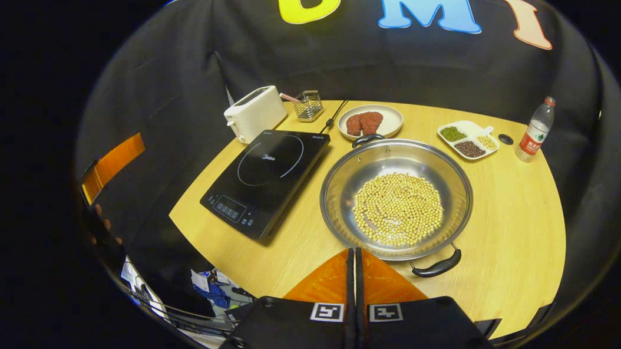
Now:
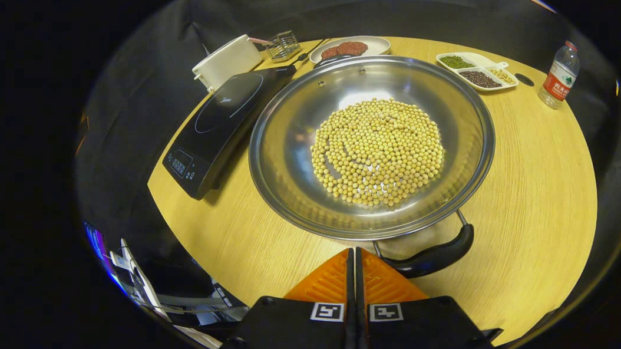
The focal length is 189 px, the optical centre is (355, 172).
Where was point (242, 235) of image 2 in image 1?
[301, 270]
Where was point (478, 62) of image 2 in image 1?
[470, 131]
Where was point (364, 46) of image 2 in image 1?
[381, 117]
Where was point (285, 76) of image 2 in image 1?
[322, 144]
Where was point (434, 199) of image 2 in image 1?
[437, 240]
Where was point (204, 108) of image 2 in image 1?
[243, 158]
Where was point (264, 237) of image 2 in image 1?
hidden
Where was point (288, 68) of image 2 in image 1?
[323, 137]
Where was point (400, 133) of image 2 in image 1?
[414, 199]
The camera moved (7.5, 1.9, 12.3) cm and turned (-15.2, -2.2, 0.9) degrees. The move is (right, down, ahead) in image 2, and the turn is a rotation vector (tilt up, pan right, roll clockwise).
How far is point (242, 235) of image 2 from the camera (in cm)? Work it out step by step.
In image 1: (301, 270)
Lens distortion: too large to triangulate
Estimated depth ≈ 22.1 cm
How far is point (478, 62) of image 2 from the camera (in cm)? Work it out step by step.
In image 1: (470, 131)
Lens distortion: too large to triangulate
Estimated depth ≈ 29.7 cm
